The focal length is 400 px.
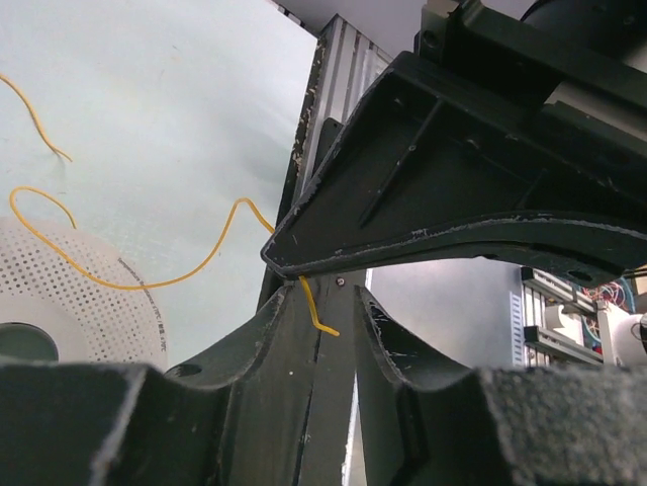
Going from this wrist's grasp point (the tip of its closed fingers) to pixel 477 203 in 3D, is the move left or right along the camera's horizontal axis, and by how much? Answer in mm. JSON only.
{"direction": "right", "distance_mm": 51}

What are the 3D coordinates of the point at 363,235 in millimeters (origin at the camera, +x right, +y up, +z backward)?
(13, 4, -136)

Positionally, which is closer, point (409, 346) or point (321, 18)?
point (409, 346)

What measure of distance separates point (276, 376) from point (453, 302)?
22.83 inches

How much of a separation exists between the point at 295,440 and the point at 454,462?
422 mm

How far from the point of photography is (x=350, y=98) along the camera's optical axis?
0.61m

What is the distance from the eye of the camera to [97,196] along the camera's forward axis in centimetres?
37.0

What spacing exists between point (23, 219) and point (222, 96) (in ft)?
0.91

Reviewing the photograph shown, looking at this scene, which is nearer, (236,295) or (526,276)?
(236,295)

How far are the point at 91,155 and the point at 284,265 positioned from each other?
331mm

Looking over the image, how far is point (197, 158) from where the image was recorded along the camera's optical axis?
1.447 ft

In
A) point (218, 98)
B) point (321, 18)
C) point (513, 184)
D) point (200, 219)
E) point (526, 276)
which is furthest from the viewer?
point (526, 276)

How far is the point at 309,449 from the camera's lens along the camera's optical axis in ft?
1.39

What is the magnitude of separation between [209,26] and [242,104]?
0.358 ft

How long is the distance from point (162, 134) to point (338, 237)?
359 millimetres

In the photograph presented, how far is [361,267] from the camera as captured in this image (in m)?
0.14

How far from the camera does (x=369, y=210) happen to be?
0.445ft

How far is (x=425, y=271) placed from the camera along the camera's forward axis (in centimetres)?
61.0

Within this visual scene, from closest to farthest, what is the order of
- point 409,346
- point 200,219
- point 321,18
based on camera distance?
point 409,346, point 200,219, point 321,18

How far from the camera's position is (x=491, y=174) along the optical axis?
0.427 feet

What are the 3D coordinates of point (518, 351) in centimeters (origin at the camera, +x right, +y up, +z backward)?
(34.1, -18.9, -70.1)

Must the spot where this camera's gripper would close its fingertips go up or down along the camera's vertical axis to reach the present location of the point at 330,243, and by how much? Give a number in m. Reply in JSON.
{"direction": "up", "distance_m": 0.019}

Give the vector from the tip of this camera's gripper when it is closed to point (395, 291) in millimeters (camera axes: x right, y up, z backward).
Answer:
(100, -46, -412)

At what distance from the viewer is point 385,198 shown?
0.14 metres

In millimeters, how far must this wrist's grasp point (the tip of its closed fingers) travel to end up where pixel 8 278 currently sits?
240

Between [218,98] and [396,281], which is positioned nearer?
[218,98]

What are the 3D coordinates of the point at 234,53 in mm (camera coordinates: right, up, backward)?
(-121, 250, -510)
